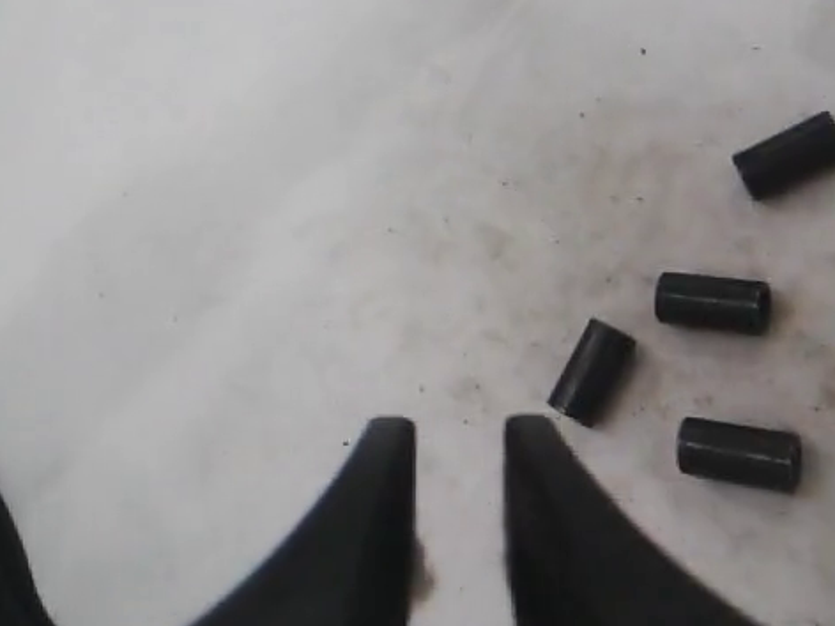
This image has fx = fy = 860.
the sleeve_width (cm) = 1.9
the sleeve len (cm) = 3.4
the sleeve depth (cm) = 29.6
